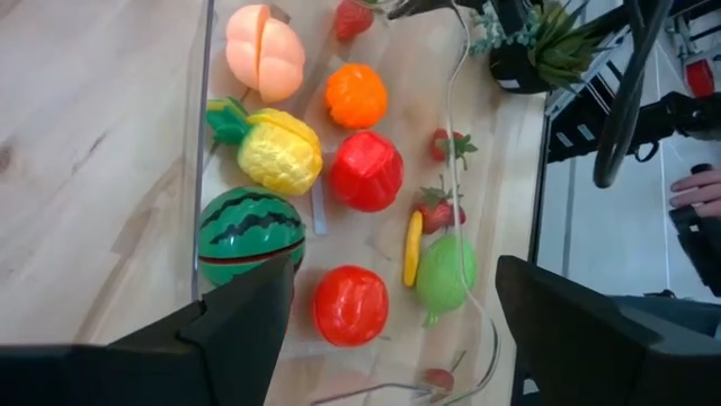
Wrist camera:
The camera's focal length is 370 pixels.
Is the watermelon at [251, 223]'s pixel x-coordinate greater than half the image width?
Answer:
no
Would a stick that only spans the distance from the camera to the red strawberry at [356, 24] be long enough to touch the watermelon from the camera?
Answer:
yes
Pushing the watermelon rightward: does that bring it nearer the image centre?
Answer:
yes
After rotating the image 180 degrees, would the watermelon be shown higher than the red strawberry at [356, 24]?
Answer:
yes
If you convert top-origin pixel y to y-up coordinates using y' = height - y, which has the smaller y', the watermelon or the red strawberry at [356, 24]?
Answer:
the watermelon
